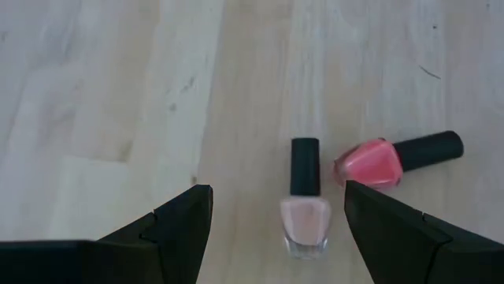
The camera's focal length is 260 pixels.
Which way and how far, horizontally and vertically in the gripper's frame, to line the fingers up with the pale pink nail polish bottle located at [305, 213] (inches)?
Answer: 0.6 in right / 0.9 in down
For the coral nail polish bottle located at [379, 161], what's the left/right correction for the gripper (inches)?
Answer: 2.1 in right
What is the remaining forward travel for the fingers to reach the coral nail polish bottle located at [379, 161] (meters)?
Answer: 0.021 m
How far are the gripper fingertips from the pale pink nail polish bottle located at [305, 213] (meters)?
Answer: 0.032 m
